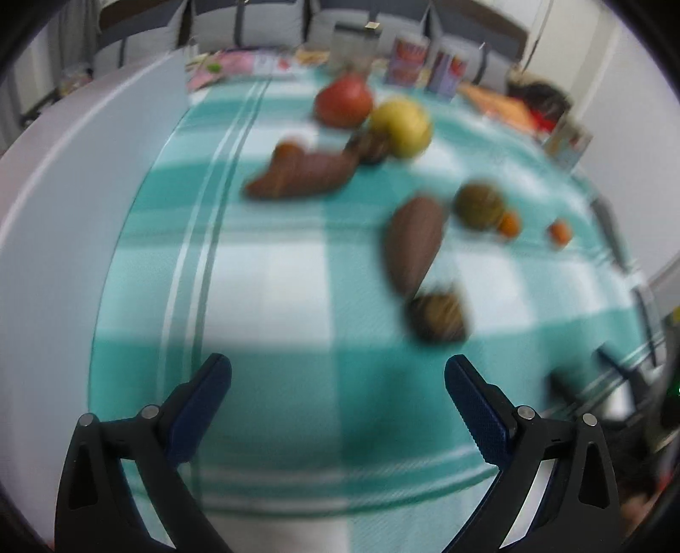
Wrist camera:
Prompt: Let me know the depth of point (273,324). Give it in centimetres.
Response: 14.7 cm.

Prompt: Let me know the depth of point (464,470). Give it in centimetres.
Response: 11.2 cm.

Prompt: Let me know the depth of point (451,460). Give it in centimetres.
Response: 11.6 cm.

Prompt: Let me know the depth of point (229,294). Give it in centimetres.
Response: 15.2 cm.

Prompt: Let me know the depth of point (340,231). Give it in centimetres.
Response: 18.7 cm.

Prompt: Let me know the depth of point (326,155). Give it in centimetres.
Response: 18.2 cm.

